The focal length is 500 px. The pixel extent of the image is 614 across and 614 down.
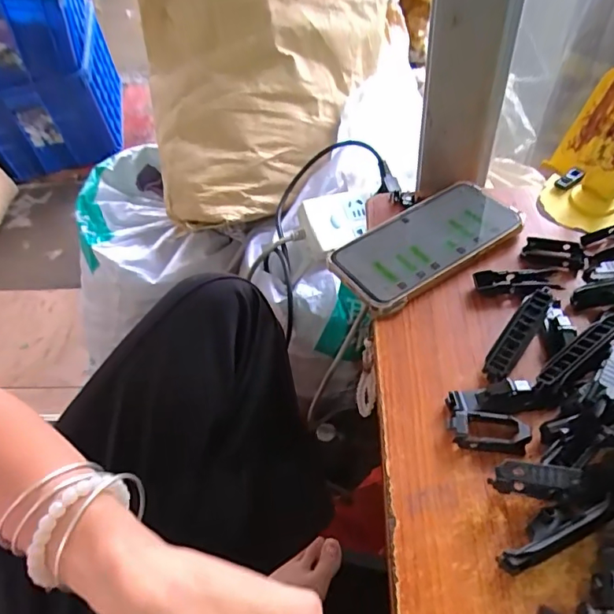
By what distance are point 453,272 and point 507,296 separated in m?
0.047

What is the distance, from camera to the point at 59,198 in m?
1.600

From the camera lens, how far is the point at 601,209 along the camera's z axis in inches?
18.35

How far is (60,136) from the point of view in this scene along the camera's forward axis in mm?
1597

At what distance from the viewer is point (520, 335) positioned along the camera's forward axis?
0.363 meters

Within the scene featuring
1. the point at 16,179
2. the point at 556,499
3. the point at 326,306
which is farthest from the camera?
the point at 16,179

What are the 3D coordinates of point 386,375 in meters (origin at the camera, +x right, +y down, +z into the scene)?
(0.058, 0.050, 0.370)

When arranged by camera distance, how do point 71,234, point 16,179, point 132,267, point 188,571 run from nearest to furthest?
point 188,571, point 132,267, point 71,234, point 16,179

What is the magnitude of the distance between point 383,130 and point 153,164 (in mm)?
370

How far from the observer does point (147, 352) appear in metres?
0.409

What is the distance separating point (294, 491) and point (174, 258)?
0.346 metres

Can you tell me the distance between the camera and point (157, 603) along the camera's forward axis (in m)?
0.201

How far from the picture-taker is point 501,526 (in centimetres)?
29.7

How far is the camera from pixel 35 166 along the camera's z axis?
1.669m

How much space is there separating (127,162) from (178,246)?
183mm

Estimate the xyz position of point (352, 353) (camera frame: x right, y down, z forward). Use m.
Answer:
(0.055, 0.057, 0.614)

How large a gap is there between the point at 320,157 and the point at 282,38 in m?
0.157

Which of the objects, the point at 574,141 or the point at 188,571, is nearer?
the point at 188,571

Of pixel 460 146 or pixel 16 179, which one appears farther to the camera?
pixel 16 179

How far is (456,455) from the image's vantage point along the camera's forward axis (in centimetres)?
32.8

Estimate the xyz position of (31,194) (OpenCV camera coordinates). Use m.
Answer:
(-0.902, -0.368, 1.654)

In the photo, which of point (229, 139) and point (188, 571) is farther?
point (229, 139)

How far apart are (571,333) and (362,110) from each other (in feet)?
1.459
